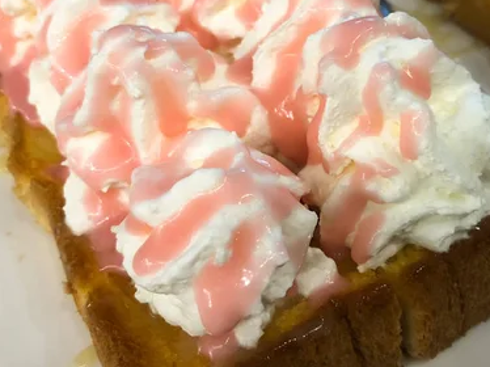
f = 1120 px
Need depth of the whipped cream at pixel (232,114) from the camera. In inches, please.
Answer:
About 12 inches.
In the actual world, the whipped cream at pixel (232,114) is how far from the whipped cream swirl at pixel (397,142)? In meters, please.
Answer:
About 0.05 meters.
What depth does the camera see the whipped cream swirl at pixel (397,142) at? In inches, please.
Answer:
About 11 inches.
